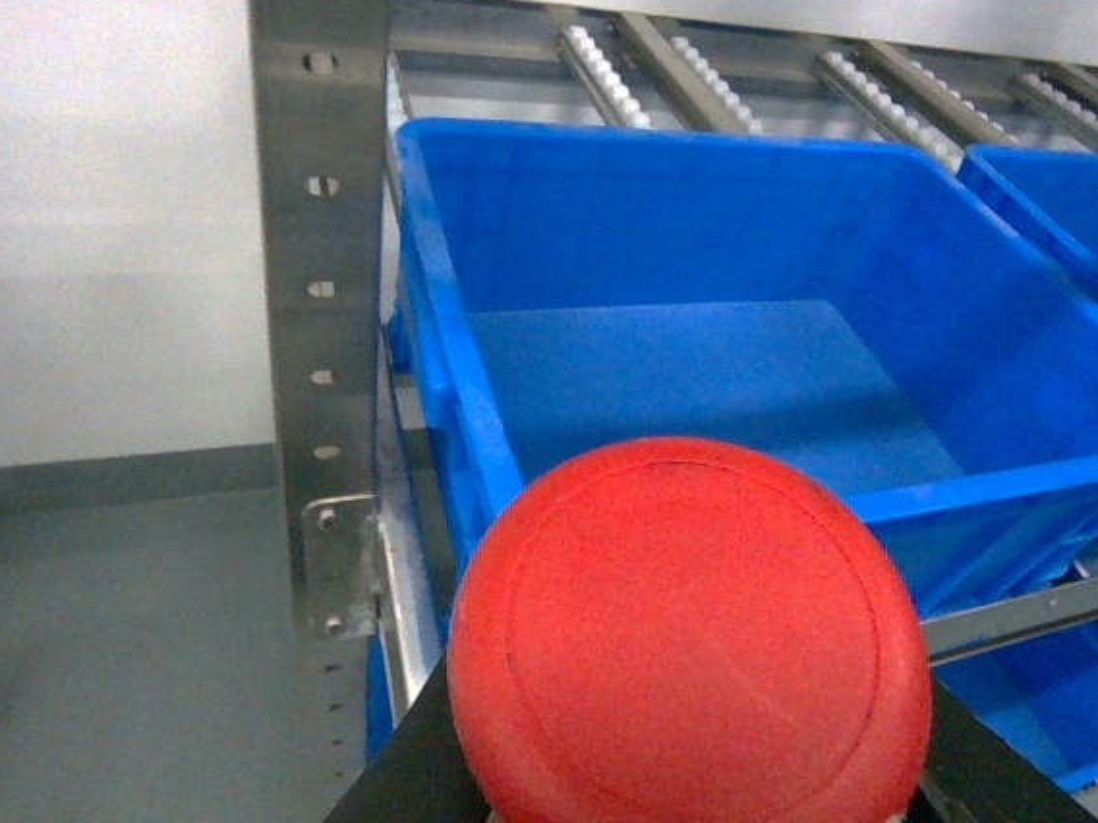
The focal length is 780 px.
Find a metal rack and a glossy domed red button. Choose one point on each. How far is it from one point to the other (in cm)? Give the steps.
Metal rack: at (325, 174), depth ≈ 32.1 cm
Glossy domed red button: at (687, 640), depth ≈ 6.0 cm
Offset in the image plane ≈ 15.4 cm
Depth offset = 32.1 − 6.0 = 26.1 cm
Straight-line distance = √(offset in the image plane² + depth offset²) = √(15.4² + 26.1²) = 30.3 cm
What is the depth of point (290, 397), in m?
0.392
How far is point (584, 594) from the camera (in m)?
0.063
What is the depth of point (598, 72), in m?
1.007
